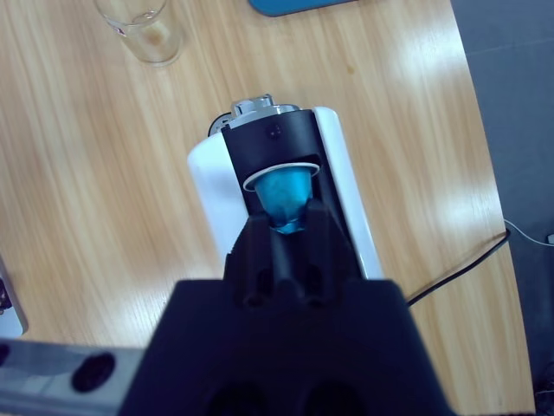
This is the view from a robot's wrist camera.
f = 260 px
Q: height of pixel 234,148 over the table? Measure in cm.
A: Approx. 21.3cm
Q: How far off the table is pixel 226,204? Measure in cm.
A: Approx. 20.5cm
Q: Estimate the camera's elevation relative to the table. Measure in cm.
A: Approx. 34.7cm
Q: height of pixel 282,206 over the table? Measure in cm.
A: Approx. 23.1cm
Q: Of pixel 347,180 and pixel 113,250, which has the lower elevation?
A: Pixel 113,250
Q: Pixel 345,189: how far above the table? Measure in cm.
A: Approx. 21.0cm
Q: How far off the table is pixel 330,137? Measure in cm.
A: Approx. 20.9cm
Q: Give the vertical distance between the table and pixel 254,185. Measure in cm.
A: Approx. 21.3cm
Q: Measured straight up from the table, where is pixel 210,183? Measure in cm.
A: Approx. 20.2cm
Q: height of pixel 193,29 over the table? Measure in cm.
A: Approx. 0.0cm
